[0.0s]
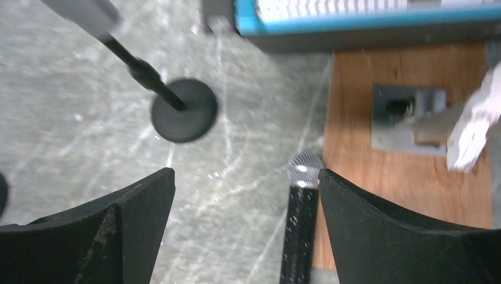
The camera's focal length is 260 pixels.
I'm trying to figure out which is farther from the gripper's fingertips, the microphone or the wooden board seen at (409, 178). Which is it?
wooden board

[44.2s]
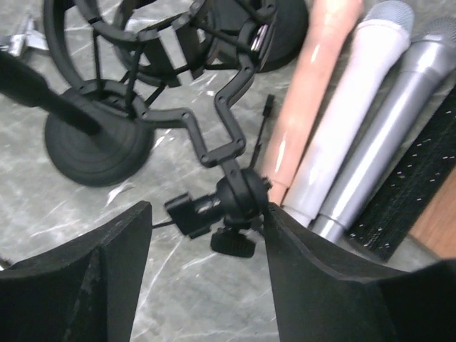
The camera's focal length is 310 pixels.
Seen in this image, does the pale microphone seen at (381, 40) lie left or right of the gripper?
right

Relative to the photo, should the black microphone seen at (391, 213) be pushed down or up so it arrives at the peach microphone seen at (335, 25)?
up

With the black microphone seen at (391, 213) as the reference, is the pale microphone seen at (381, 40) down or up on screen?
up

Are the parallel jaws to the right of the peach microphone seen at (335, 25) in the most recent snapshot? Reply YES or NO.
NO.

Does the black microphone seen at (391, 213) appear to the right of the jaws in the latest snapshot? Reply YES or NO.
YES.

